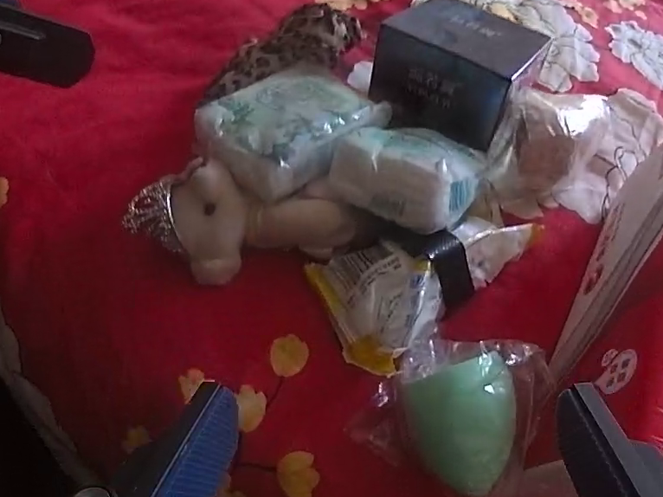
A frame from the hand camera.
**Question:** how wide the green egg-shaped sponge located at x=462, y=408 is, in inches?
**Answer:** About 1.4 in

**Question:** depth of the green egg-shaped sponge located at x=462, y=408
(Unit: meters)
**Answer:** About 0.175 m

